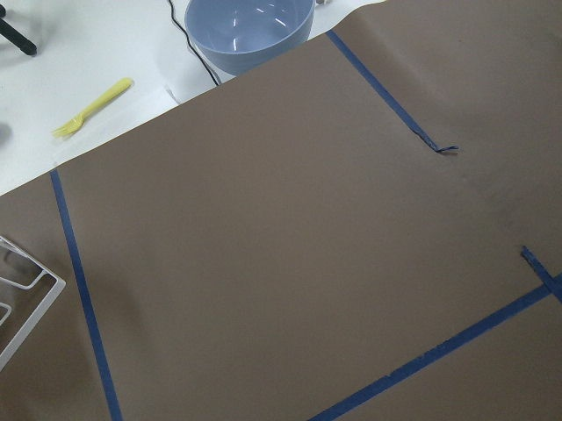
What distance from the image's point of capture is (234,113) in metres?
0.51

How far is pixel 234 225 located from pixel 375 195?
6.06 inches

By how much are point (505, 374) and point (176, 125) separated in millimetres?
440

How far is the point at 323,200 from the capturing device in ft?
1.43

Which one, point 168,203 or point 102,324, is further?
point 168,203

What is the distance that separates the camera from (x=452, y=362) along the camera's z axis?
0.35m

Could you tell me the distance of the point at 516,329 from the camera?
1.152 feet

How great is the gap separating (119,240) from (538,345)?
16.61 inches

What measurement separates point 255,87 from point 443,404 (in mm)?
406

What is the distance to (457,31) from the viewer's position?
20.00 inches

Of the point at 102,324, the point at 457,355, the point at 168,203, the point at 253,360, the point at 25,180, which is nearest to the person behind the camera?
the point at 457,355

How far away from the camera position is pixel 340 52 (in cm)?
52.4

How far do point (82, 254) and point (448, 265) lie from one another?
38.7 cm

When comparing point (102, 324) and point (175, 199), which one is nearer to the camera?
point (102, 324)

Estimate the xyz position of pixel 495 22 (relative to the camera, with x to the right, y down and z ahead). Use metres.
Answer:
(0.265, -0.236, 0.504)

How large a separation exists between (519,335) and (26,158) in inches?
28.62

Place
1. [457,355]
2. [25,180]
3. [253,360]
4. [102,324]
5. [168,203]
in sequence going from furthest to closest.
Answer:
[25,180]
[168,203]
[102,324]
[253,360]
[457,355]

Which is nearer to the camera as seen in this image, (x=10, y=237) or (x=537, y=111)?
(x=537, y=111)

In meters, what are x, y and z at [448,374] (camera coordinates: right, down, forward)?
(0.141, 0.137, 0.345)

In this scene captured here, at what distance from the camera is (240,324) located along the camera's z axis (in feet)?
1.29

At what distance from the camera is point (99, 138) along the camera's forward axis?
661 millimetres

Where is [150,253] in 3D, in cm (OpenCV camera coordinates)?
(-14.2, 4.5, 44.4)

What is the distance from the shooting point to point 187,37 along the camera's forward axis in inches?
28.75
